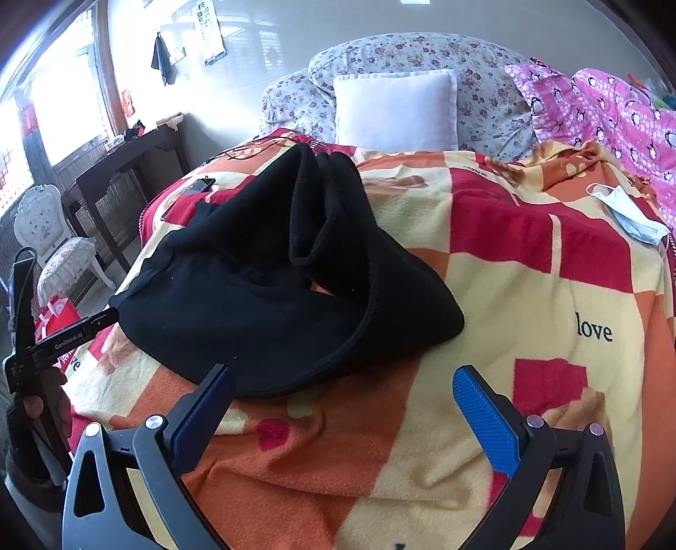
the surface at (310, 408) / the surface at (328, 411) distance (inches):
0.5
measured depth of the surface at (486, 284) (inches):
8.3
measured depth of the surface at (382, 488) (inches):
4.7
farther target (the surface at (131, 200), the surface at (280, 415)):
surface at (131, 200)
